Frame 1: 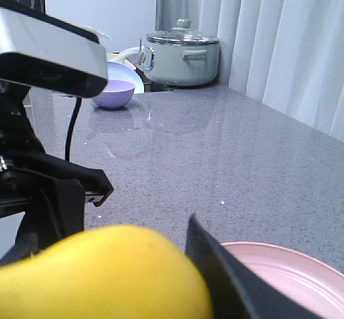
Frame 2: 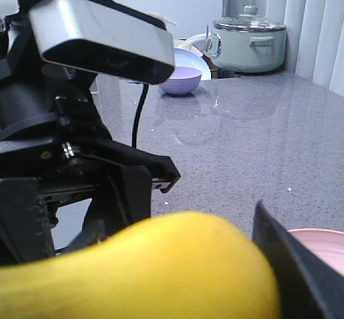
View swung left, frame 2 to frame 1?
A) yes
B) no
B
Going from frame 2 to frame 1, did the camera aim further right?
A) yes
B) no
A
